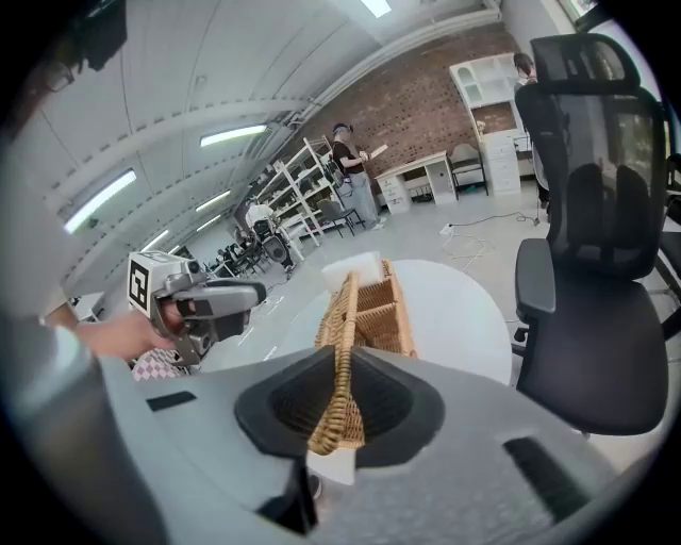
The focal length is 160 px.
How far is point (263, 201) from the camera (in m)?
4.77
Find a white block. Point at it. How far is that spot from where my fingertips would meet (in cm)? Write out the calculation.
Where the fingertips would meet: at (334, 341), depth ≈ 10.7 cm
White block: at (356, 266), depth ≈ 26.7 cm
Ahead = object depth − fingertip depth = 26.7 − 10.7 = 16.0 cm
Right of the fingertips ≈ 2.9 cm
Down from the fingertips ≈ -5.2 cm
Straight-line distance = √(ahead² + right² + down²) = √(16.0² + 2.9² + (-5.2)²) = 17.1 cm
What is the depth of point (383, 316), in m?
0.25
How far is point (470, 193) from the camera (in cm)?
207.8
